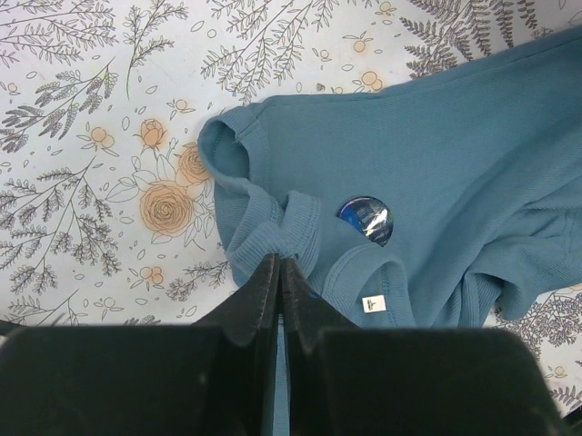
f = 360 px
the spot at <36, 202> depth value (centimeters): 26
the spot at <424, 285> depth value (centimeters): 27
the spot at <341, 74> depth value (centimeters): 26
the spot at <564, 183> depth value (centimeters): 25
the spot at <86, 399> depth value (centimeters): 3
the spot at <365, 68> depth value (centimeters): 26
